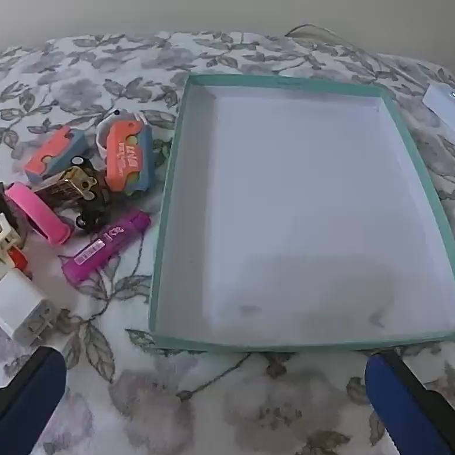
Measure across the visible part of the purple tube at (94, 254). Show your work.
True size ≈ 8.3 cm
Edges: (65, 277), (146, 214)
Size in pixels = √((146 - 65)² + (277 - 214)²) = 103 px
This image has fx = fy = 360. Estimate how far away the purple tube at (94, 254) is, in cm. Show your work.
Depth = focal length × true size / size in pixels = 360 × 8.3 / 103 = 29.0 cm
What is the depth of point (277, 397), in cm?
21.8
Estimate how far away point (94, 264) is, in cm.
26.7
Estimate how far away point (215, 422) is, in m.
0.209
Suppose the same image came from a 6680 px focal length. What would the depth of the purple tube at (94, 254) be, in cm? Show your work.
Depth = focal length × true size / size in pixels = 6680 × 8.3 / 103 = 538.3 cm
